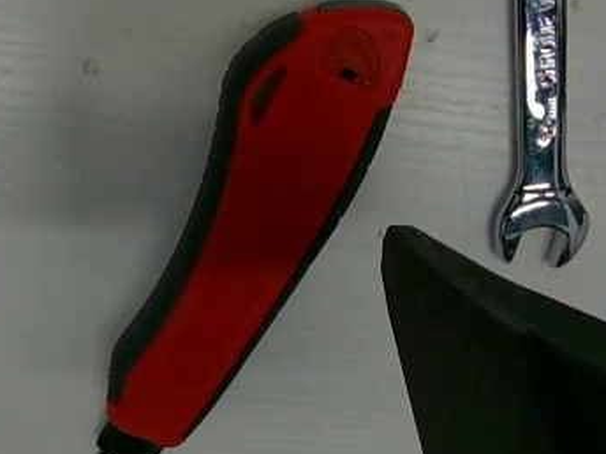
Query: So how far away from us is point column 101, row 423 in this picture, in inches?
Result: 8.5 inches
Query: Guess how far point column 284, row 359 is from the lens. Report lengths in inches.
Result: 8.4 inches
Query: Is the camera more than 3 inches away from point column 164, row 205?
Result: Yes
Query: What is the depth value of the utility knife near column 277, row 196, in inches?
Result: 6.6 inches
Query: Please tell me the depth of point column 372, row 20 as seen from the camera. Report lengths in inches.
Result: 5.9 inches
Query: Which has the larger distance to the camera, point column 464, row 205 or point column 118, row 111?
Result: Point column 464, row 205
